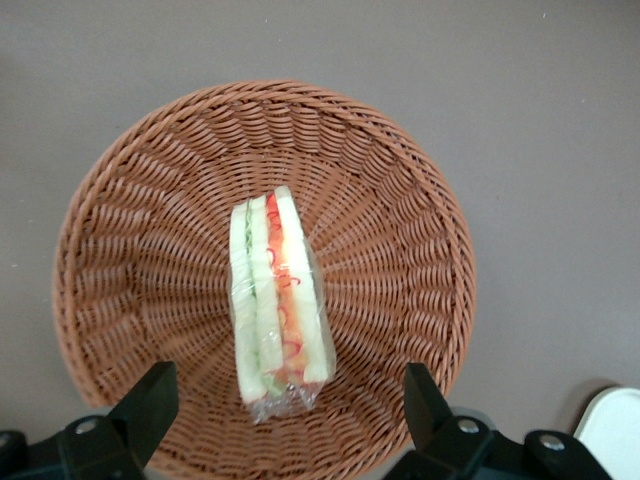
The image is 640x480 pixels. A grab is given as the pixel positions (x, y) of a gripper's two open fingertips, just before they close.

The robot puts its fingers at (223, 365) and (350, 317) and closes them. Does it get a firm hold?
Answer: Yes

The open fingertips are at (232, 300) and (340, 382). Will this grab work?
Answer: No

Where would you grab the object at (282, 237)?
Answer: [[217, 333], [348, 325]]

